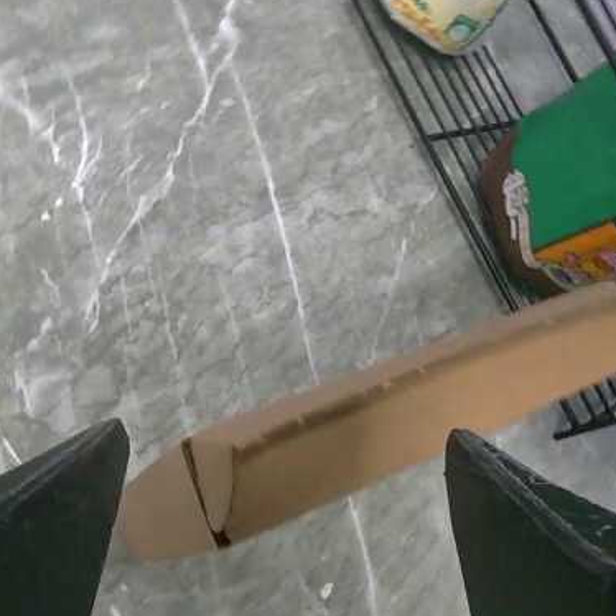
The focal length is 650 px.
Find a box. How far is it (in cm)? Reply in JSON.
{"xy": [251, 473], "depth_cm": 16.9}
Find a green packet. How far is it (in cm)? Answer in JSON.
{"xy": [587, 206], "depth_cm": 35.3}
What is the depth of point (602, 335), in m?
0.249
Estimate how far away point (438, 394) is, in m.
0.209
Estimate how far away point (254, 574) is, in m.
0.301
